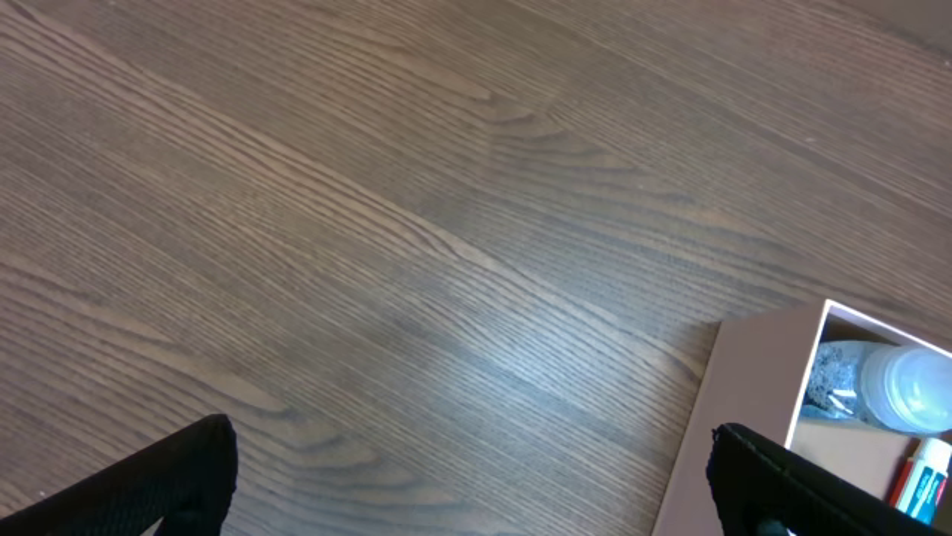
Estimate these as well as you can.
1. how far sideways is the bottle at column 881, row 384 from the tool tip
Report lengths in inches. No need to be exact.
For the bottle at column 881, row 384: 8 in to the right.
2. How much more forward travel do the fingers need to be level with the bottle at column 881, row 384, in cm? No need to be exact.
Approx. 12 cm.
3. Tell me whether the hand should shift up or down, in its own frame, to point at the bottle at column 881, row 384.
For pointing at the bottle at column 881, row 384, the required vertical shift in the gripper's frame is down.
